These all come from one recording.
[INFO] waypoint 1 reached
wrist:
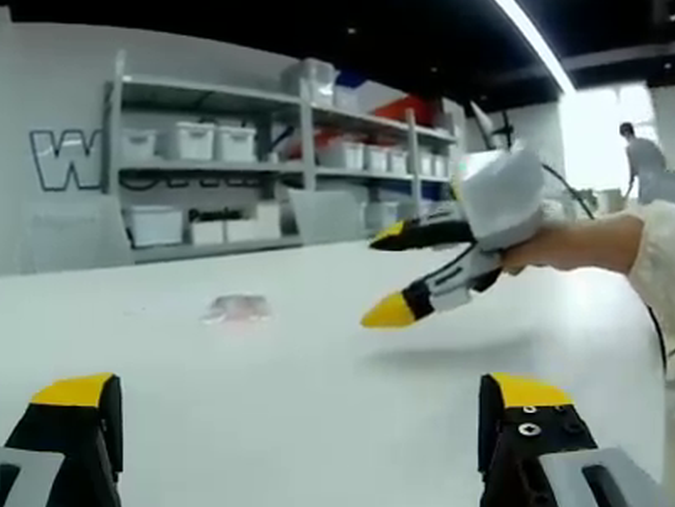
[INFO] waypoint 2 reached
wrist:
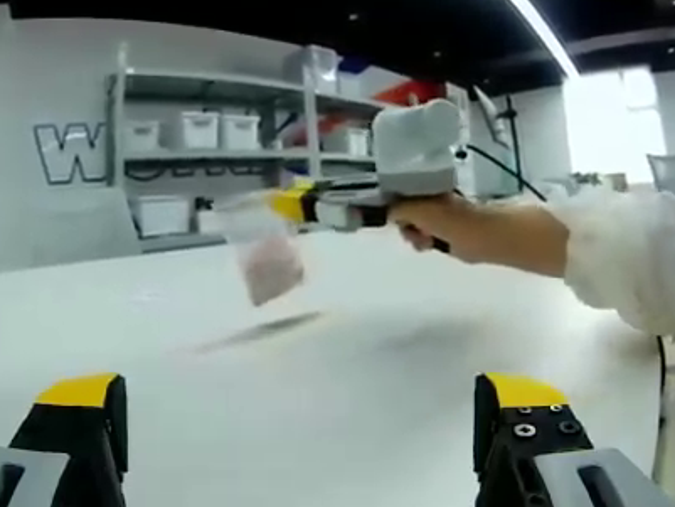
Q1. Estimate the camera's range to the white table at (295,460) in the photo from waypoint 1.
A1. about 0.18 m

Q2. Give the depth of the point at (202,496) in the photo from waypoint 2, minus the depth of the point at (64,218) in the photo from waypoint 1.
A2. -0.92 m

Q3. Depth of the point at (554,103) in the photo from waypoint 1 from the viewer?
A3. about 4.56 m

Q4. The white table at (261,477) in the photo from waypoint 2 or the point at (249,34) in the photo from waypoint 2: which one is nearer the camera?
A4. the white table at (261,477) in the photo from waypoint 2

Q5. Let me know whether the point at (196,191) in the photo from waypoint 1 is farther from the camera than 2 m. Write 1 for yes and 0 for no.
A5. 1

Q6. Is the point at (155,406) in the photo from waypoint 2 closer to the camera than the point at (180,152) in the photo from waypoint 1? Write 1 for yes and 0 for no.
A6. 1

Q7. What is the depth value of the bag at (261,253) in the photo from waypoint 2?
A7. about 0.38 m

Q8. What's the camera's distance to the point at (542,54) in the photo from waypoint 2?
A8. about 4.01 m

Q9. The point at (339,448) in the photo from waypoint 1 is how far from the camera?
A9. about 0.19 m

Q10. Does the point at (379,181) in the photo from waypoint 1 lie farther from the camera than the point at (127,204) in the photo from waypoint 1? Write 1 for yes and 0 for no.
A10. 1

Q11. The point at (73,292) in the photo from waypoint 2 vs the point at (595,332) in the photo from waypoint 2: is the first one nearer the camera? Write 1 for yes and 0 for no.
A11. 0

